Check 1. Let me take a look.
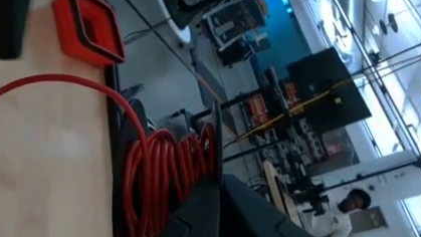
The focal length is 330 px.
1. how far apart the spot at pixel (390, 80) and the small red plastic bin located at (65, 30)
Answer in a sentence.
Measured in 3D, the distance from the spot at pixel (390, 80) to the small red plastic bin located at (65, 30) is 5.01 m.
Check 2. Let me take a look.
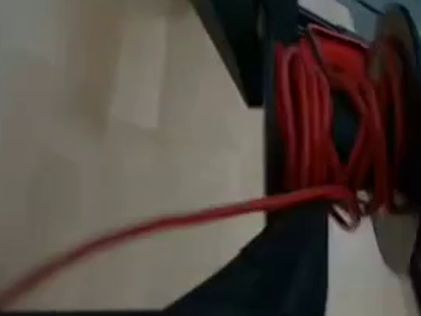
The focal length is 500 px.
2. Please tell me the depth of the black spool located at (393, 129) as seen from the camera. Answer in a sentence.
The black spool located at (393, 129) lies at roughly 0.11 m from the camera.
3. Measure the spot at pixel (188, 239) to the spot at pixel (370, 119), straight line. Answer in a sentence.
The estimated distance from the spot at pixel (370, 119) to the spot at pixel (188, 239) is 0.32 m.
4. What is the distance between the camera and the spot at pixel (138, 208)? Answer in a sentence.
From the lens, the spot at pixel (138, 208) is about 0.41 m away.
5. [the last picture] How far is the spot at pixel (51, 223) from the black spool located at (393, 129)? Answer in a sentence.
The spot at pixel (51, 223) and the black spool located at (393, 129) are 0.31 m apart.
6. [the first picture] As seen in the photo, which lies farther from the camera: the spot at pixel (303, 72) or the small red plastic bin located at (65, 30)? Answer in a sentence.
Between the small red plastic bin located at (65, 30) and the spot at pixel (303, 72), the one that lies farther from the camera is the spot at pixel (303, 72).
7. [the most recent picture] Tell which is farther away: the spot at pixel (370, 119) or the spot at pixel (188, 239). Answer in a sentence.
Of the spot at pixel (370, 119) and the spot at pixel (188, 239), the more remote from the camera is the spot at pixel (188, 239).
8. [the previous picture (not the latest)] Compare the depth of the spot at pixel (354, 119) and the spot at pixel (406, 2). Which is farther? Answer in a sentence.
Depth comparison of the spot at pixel (354, 119) and the spot at pixel (406, 2): the farther is the spot at pixel (406, 2).
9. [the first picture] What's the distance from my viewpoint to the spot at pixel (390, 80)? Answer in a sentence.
Seen from the camera, the spot at pixel (390, 80) lies at a depth of 4.69 m.
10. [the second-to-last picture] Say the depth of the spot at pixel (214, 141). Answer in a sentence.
Looking through the camera, the spot at pixel (214, 141) is about 0.12 m away.
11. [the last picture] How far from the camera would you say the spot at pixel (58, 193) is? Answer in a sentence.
Measured from the camera, the spot at pixel (58, 193) is 0.39 m away.
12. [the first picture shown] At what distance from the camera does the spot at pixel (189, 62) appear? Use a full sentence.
The distance between the camera and the spot at pixel (189, 62) comes out to 3.99 m.
